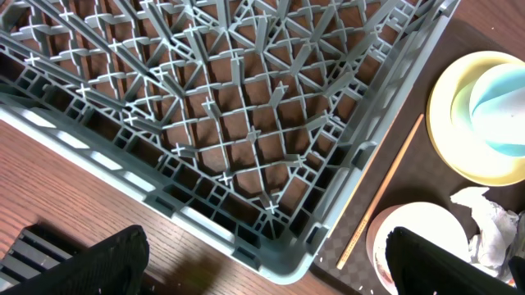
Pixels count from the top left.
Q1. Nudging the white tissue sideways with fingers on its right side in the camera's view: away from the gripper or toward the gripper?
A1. toward the gripper

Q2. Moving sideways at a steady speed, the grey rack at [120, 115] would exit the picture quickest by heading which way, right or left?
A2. left

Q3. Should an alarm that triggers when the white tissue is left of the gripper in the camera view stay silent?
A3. yes

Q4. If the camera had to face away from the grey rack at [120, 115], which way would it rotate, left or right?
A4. right

